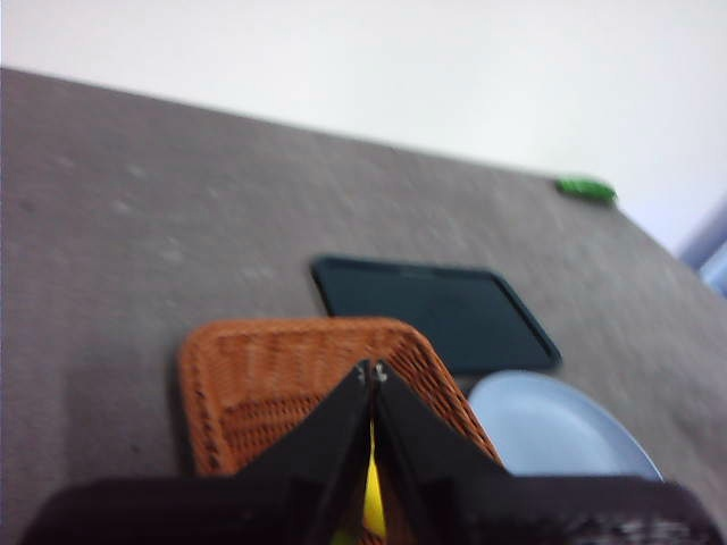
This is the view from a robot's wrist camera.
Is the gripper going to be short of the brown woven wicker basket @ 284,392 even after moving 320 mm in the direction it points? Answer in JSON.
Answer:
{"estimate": false}
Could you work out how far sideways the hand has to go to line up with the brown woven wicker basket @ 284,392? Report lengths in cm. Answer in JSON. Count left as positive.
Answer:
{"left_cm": 6.5}
